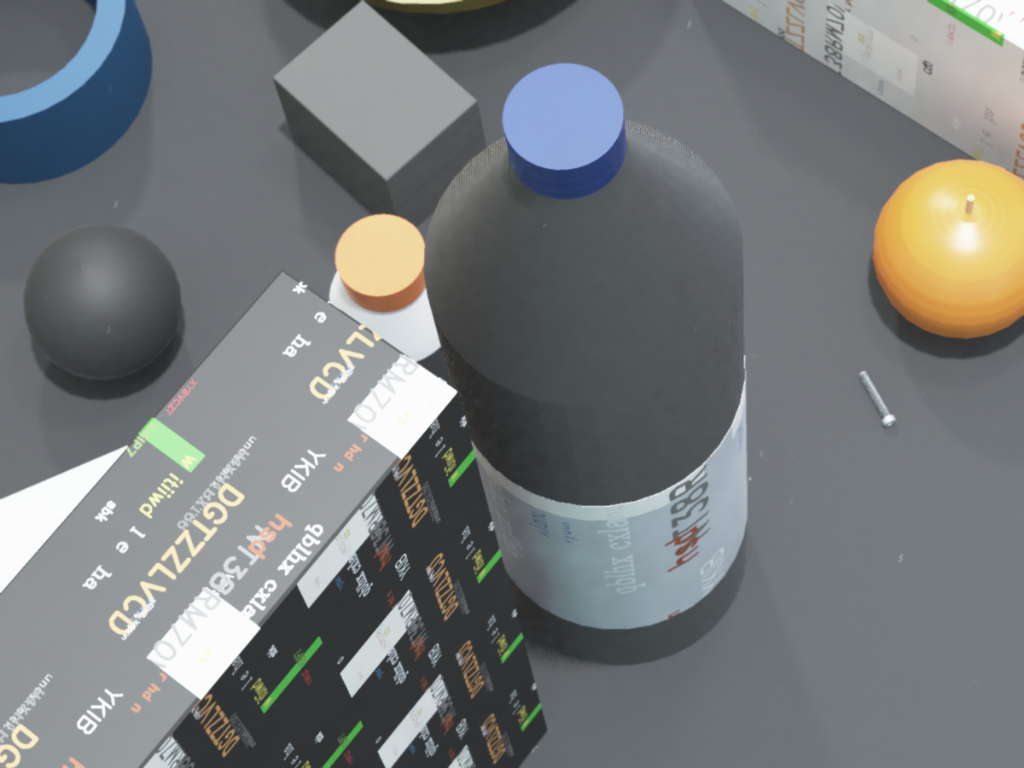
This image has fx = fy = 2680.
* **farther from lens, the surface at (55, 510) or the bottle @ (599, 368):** The surface at (55, 510)
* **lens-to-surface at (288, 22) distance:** 1.045 metres
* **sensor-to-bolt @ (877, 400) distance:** 0.957 metres
